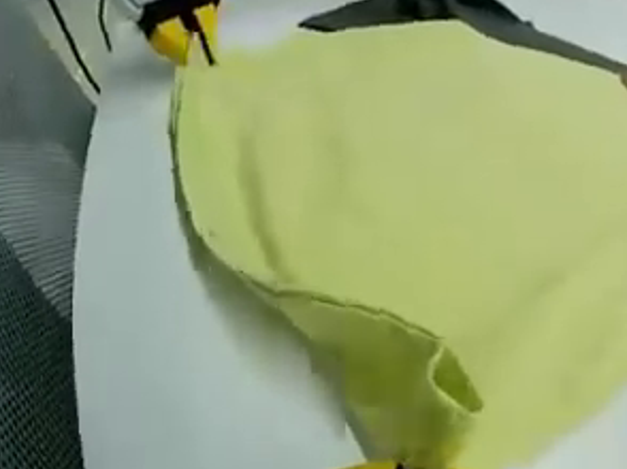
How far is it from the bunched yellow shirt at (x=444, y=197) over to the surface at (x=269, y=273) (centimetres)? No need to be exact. 9
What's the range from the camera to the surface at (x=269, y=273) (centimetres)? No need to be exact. 19
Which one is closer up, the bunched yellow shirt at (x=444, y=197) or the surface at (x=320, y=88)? bunched yellow shirt at (x=444, y=197)
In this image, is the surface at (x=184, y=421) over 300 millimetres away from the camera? No.
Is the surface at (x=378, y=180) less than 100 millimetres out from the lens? No.
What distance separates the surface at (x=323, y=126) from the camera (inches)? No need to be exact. 10
